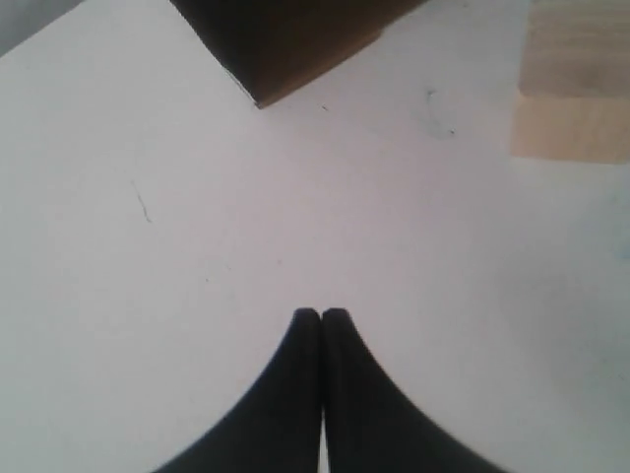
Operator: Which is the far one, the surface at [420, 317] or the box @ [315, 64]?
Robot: The box @ [315, 64]
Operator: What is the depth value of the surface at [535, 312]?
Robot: ~25.0 cm
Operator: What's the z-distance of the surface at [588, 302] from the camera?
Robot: ~24.5 cm
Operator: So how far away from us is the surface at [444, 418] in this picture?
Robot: ~24.2 cm
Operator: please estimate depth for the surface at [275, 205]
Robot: ~32.1 cm
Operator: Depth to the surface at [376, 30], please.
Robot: ~35.0 cm
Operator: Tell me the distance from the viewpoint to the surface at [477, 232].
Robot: ~27.5 cm
